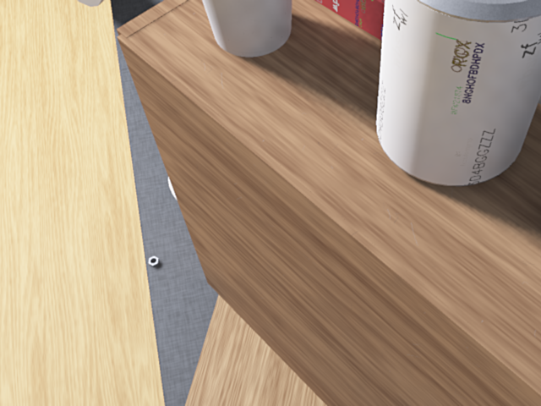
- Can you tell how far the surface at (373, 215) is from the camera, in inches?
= 12.3
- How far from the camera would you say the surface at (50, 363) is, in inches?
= 58.2
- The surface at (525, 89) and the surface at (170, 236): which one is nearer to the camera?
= surface at (525, 89)
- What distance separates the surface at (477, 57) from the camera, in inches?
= 9.6
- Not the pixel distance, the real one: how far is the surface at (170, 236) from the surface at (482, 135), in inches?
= 18.6
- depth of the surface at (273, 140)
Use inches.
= 13.6
